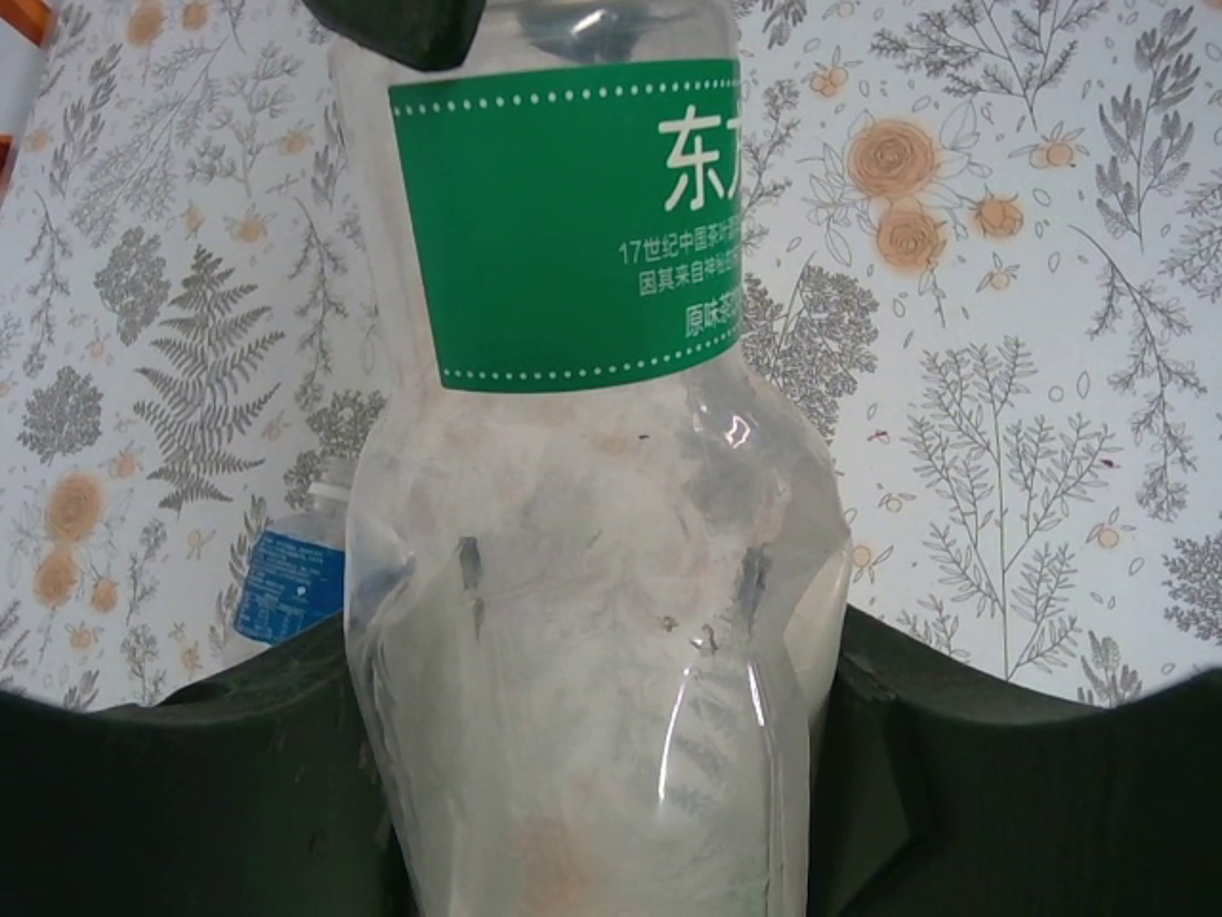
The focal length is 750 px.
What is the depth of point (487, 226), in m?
0.065
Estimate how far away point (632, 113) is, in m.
0.061
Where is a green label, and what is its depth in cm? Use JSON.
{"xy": [575, 191], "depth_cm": 6.2}
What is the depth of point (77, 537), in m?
0.431
